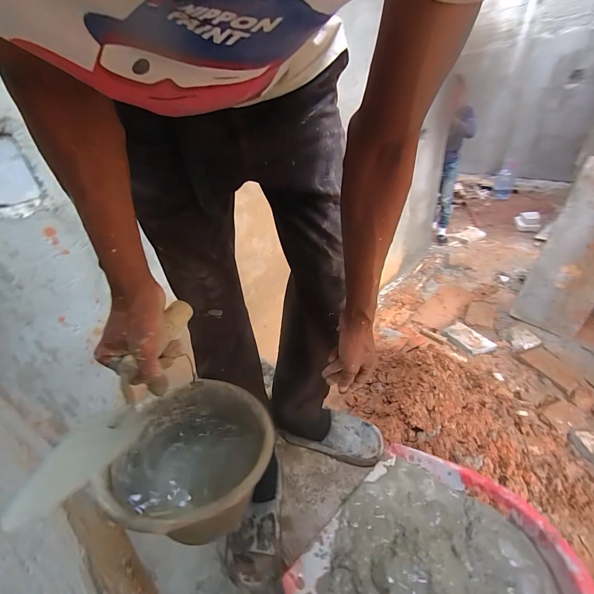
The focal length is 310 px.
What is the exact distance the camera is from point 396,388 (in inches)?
76.47

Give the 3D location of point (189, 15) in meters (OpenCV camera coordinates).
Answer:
(-0.057, -0.149, 0.166)

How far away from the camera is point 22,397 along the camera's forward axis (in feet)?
4.359

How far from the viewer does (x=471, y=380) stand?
7.460 feet

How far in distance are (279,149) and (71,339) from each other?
137.7 centimetres

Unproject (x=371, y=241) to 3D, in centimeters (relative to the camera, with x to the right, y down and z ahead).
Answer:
(10.1, -7.6, 42.5)

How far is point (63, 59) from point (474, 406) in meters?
2.236

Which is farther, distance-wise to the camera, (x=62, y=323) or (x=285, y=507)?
(x=62, y=323)

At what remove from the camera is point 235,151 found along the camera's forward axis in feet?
1.659

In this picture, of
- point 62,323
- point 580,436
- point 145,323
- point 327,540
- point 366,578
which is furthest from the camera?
point 580,436

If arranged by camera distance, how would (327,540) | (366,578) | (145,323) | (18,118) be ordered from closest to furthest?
(145,323) < (366,578) < (327,540) < (18,118)

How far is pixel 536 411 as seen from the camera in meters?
2.107

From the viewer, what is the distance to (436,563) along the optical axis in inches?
22.26

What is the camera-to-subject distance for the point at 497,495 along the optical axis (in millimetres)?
634

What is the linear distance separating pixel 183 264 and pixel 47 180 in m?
1.002

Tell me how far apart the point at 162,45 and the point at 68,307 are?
57.13 inches

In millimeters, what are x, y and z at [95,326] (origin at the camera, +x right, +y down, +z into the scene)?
(-921, 135, 1431)

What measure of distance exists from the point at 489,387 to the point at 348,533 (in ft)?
6.469

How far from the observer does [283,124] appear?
502 mm

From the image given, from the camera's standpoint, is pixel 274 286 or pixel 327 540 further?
pixel 274 286

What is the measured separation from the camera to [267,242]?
193.4 cm

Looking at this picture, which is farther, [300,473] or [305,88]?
[300,473]
